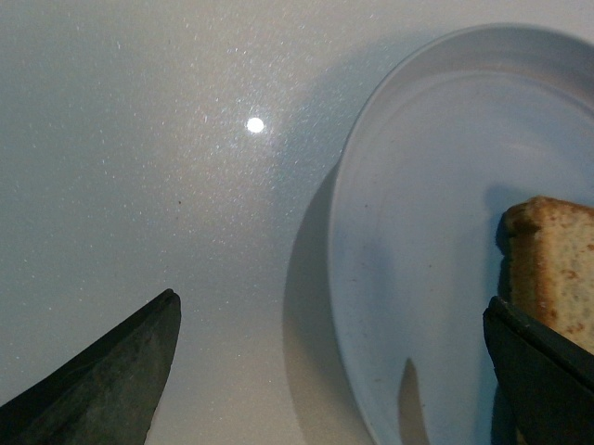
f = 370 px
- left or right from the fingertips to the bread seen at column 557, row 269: right
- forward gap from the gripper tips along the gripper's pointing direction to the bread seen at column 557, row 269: 3 centimetres
